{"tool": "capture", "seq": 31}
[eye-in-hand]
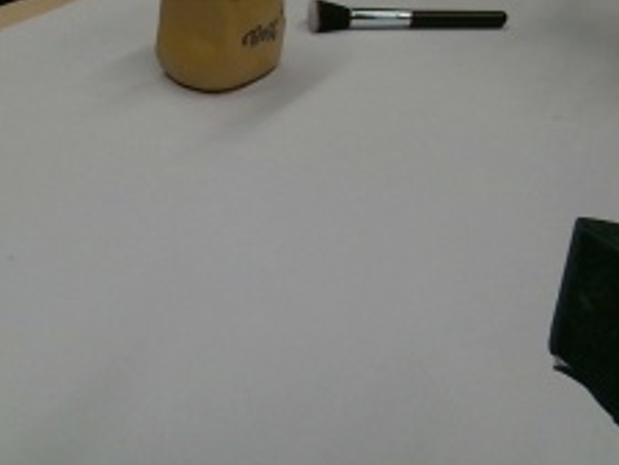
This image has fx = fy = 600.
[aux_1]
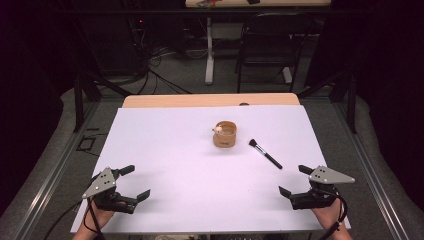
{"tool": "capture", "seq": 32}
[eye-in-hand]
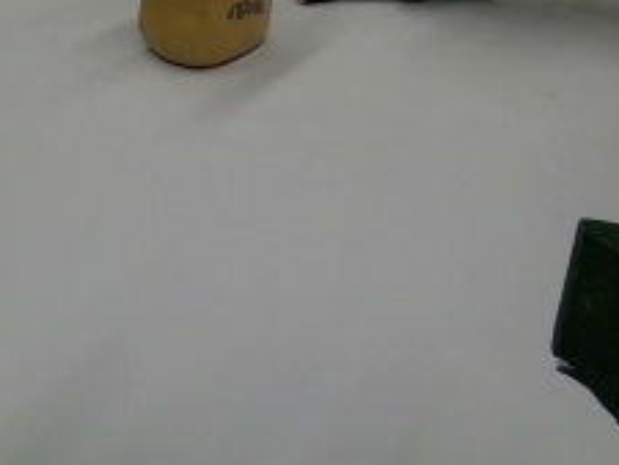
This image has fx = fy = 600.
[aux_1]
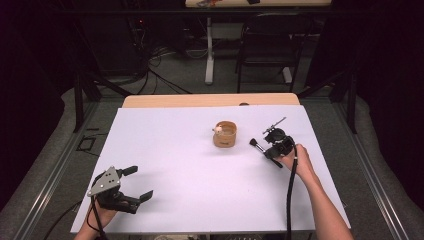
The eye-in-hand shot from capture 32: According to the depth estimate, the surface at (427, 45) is 0.41 m from the camera.
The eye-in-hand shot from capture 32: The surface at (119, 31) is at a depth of 0.39 m.
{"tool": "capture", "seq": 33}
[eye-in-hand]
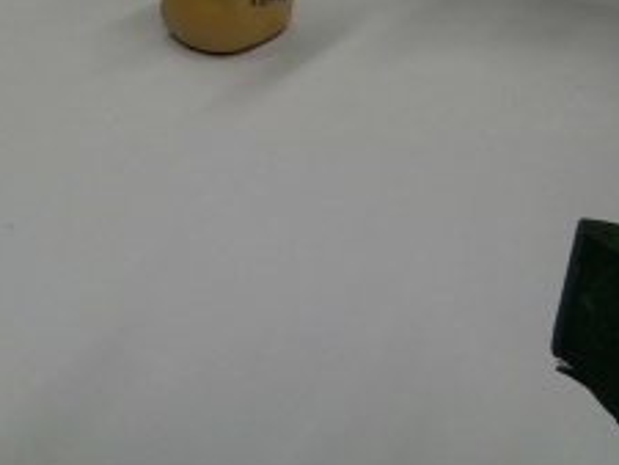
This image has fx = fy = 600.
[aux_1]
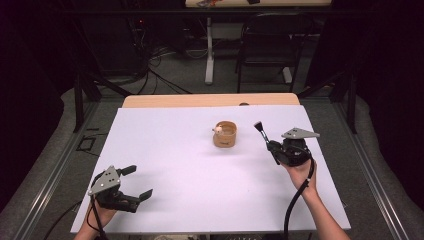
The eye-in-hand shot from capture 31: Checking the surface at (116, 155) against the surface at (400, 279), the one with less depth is the surface at (400, 279).
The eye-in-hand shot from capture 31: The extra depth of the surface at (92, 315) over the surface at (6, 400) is 0.03 m.
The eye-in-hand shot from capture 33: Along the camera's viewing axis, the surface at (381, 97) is 0.34 m out.
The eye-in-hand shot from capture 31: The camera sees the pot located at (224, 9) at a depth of 0.34 m.
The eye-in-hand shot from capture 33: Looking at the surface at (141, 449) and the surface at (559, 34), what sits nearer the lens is the surface at (141, 449).
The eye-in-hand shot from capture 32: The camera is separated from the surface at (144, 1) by 0.35 m.
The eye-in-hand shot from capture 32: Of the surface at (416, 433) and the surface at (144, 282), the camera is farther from the surface at (144, 282).
